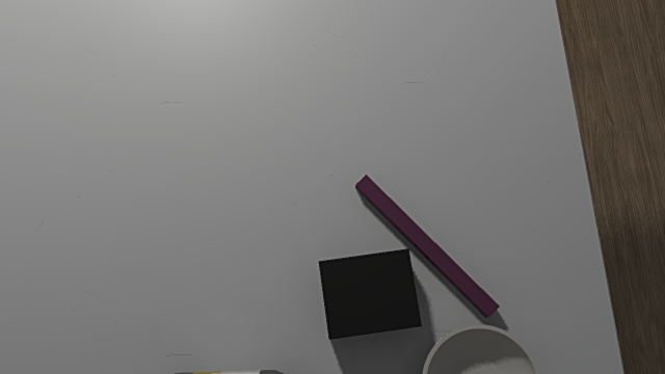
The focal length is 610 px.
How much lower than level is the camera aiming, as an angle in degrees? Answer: 77°
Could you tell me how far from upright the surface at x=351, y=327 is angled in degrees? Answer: 90°
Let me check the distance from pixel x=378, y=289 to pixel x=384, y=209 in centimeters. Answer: 7.3 cm
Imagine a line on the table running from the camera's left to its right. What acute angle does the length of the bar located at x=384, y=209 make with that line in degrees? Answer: 46°
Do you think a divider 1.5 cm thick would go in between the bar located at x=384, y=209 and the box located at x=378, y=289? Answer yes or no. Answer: No
